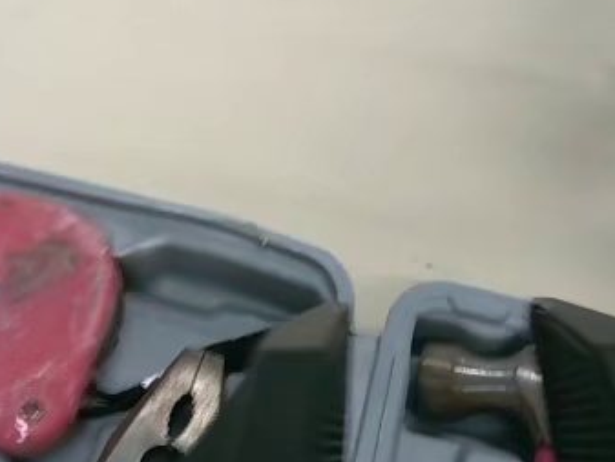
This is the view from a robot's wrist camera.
<question>How much distance separates the camera from the surface at (435, 327), in cm? Round it. Answer in JSON.</question>
<answer>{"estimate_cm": 19}</answer>
<question>Checking: how far is the surface at (413, 181) from my camera right now, in cm? Round it. Answer in JSON.</question>
<answer>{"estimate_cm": 23}</answer>
<question>Estimate how far the surface at (435, 327) lies from the surface at (493, 278) in the physical scene. Answer in cm. Round it. Answer in JSON.</question>
<answer>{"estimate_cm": 4}</answer>
<question>Work out which of the surface at (358, 459) and the surface at (468, 163) is closer to the camera. Answer in JSON.</question>
<answer>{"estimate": "surface at (358, 459)"}</answer>
<question>How far back from the lens is the surface at (493, 278), in cm? Round it. Answer in JSON.</question>
<answer>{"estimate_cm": 21}</answer>
<question>How far off is the surface at (404, 267) from whoever took this picture, in cm? Round it. Answer in JSON.</question>
<answer>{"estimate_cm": 21}</answer>
<question>Given 10 cm, is the surface at (150, 349) nearer the camera than that? Answer in JSON.</question>
<answer>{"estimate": false}</answer>
